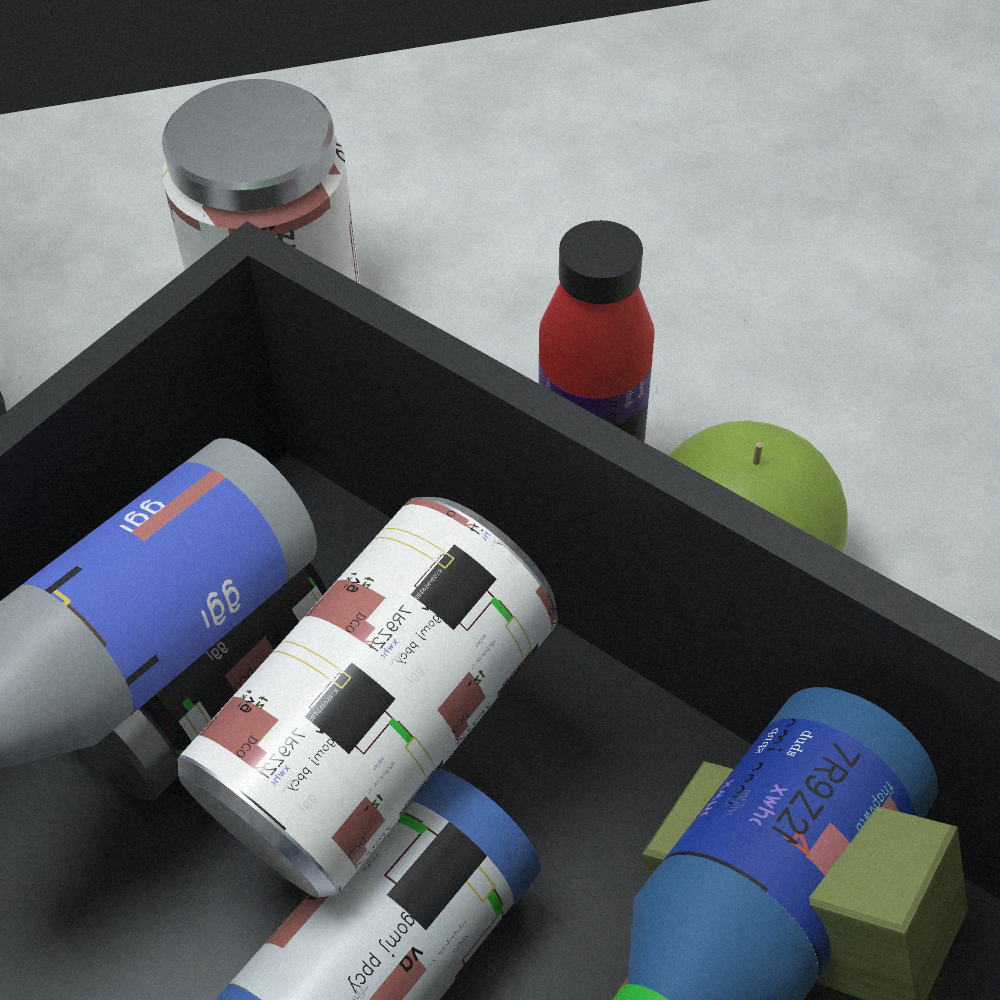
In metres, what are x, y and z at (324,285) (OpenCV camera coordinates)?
(-0.065, -0.079, 0.563)

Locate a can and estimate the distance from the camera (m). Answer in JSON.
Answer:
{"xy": [370, 693], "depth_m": 0.467}

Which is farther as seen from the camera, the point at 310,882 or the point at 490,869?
the point at 490,869

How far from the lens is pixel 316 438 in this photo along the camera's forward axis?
63.9 cm

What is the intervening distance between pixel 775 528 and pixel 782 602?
0.026m

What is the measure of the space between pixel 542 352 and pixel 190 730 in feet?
0.624

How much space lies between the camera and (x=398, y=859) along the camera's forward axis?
1.612 feet

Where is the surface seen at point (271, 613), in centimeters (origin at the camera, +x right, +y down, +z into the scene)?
(-8.3, 4.1, 55.2)

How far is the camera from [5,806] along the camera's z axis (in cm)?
56.5

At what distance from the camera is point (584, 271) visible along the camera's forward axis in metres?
0.539

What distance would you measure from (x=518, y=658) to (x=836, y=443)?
23.4 cm

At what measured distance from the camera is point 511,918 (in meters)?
0.535

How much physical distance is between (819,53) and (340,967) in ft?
1.906

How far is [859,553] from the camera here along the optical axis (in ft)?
2.076

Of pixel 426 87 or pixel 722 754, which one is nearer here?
pixel 722 754

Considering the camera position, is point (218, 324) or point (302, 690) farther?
point (218, 324)

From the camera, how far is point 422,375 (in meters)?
0.551

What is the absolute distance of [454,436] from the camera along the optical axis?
1.854 feet
